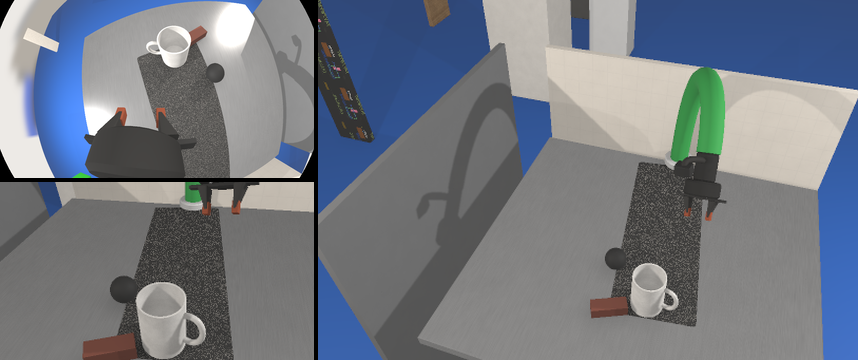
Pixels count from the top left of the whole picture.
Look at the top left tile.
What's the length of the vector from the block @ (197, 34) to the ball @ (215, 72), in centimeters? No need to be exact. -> 14 cm.
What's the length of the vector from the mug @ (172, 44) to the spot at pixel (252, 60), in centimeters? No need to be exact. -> 32 cm.
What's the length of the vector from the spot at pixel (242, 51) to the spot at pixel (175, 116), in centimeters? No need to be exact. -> 34 cm.
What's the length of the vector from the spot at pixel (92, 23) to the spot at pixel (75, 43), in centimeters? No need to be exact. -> 48 cm.
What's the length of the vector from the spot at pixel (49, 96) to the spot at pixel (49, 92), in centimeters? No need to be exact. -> 9 cm.
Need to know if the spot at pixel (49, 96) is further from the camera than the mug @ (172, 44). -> Yes.
